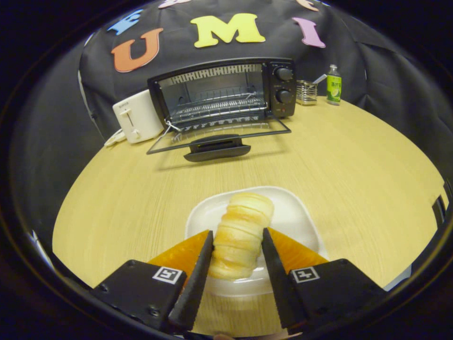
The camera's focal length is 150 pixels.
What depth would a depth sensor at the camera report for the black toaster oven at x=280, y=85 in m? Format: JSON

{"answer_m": 0.271}

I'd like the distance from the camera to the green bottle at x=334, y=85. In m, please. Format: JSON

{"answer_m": 0.360}

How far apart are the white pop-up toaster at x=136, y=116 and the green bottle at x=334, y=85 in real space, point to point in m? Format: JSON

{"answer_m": 0.664}

